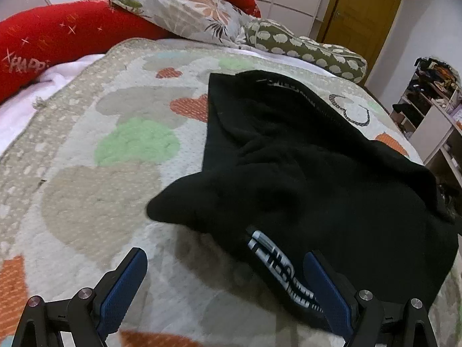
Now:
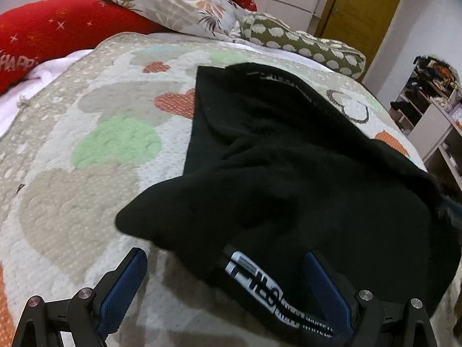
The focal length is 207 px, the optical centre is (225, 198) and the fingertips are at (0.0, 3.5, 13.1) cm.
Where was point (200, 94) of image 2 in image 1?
[213, 100]
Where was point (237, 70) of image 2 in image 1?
[246, 77]
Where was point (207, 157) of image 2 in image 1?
[222, 157]
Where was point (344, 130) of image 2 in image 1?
[344, 132]
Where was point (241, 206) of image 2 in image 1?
[256, 198]
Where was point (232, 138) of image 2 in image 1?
[244, 140]
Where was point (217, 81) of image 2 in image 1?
[228, 87]
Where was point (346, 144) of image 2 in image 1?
[346, 146]
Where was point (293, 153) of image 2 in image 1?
[299, 152]
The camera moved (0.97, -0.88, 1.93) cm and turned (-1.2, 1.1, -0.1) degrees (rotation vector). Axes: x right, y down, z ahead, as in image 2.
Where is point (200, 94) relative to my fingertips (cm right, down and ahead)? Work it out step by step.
In image 1: (213, 100)
Lens distortion: too large to triangulate
Depth ≈ 22.4 cm
Right of the camera ≈ -2.9 cm
Down from the camera ≈ -12.3 cm
Offset = (right, down, depth) - fingertips = (-2.9, -12.3, 22.4) - (0.0, 3.5, 13.1) = (-2.9, -15.8, 9.3) cm
Is that point where the fingertips would close? no
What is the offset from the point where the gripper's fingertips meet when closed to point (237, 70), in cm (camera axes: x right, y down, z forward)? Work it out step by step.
In image 1: (246, 77)
Lens distortion: too large to triangulate
Depth ≈ 21.3 cm
Right of the camera ≈ 1.5 cm
Down from the camera ≈ -15.2 cm
Offset = (right, down, depth) - fingertips = (1.5, -15.2, 21.3) - (0.0, 3.5, 13.1) = (1.5, -18.7, 8.2) cm
Is that point where the fingertips would close? no
